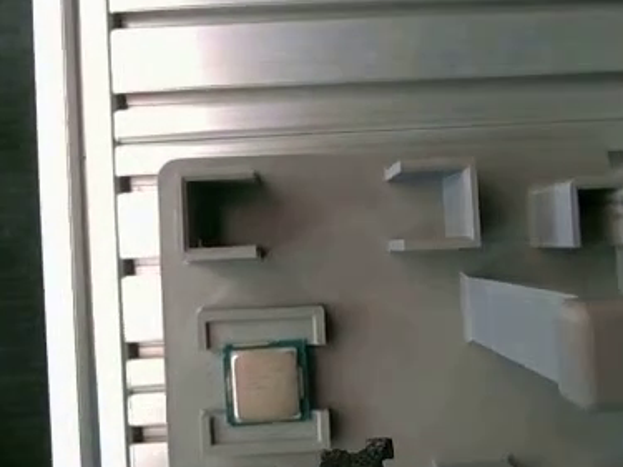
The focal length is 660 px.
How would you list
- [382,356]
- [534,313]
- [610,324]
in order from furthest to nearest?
[382,356], [534,313], [610,324]

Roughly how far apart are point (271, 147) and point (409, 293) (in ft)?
0.317

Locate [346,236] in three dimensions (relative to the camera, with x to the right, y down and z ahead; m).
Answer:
(0.017, 0.002, 0.313)

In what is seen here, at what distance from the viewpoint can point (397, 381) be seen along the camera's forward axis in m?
0.313

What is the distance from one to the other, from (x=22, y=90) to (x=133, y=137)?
96.6cm

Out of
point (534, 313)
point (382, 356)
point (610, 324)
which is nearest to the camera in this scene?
point (610, 324)

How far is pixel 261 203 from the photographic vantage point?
0.312 m

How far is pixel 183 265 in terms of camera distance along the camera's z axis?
0.311 m

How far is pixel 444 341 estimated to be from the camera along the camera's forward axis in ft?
1.032

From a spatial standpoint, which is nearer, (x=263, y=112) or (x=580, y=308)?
(x=580, y=308)

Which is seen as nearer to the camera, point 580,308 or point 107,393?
point 580,308

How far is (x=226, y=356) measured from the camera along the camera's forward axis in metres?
0.300

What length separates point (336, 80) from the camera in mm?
321

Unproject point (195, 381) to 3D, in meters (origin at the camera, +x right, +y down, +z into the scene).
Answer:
(-0.054, 0.069, 0.310)

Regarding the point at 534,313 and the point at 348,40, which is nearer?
the point at 534,313

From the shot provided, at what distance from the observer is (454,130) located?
0.323m

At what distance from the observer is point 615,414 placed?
31.9 cm

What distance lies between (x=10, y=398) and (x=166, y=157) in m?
1.003

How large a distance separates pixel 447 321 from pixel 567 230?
0.070 metres

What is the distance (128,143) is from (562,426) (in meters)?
0.250

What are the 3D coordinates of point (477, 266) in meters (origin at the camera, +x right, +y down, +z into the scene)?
(0.079, 0.016, 0.315)

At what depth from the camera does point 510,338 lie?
25.4 centimetres

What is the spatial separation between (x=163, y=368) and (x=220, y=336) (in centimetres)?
3.3
